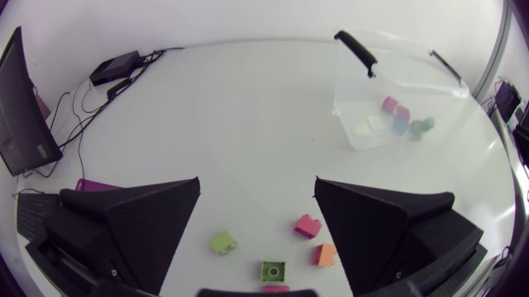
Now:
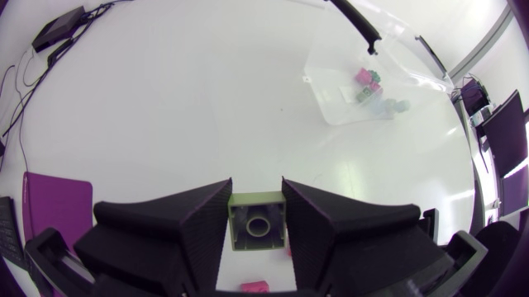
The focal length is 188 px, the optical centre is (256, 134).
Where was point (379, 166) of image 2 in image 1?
[407, 184]
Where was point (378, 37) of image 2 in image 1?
[375, 61]
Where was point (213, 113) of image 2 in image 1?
[255, 143]
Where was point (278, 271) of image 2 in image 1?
[301, 278]
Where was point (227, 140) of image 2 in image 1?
[266, 164]
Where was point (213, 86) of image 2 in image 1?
[255, 122]
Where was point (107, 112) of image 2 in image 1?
[166, 140]
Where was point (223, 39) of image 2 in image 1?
[263, 83]
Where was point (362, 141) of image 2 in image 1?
[389, 162]
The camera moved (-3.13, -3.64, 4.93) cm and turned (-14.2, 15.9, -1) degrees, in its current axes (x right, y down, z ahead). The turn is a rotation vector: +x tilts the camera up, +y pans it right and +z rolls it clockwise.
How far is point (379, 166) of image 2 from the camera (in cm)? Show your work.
Match in image 1: (407, 184)
Lens distortion: too large to triangulate
Depth by eye ~ 29.8 cm
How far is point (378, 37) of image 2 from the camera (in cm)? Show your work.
Match in image 1: (375, 61)
Lens distortion: too large to triangulate
Depth by eye ~ 14.8 cm
